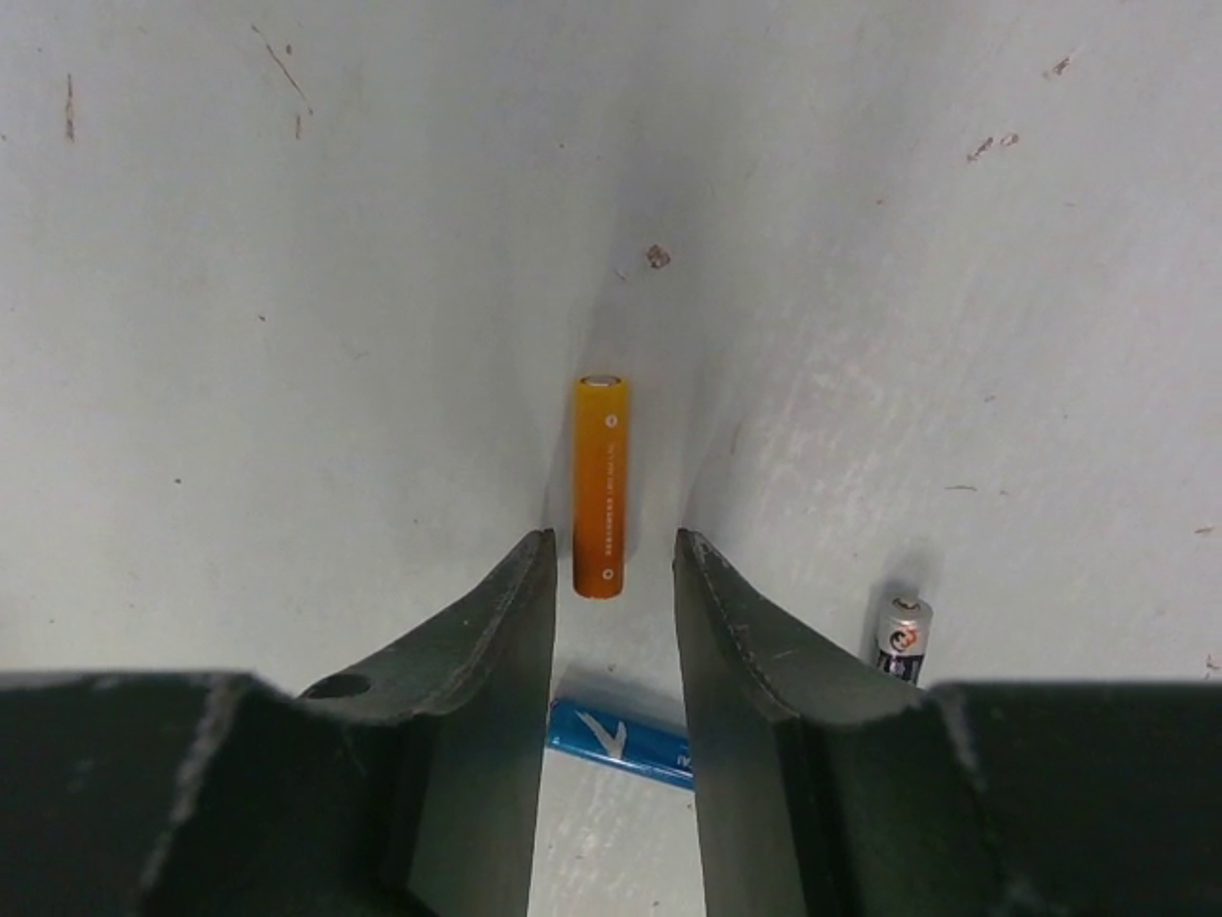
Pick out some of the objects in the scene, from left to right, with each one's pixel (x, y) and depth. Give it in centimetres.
- blue battery: [575, 728]; 16.0 cm
- orange battery: [602, 402]; 13.4 cm
- black and silver battery: [904, 629]; 14.6 cm

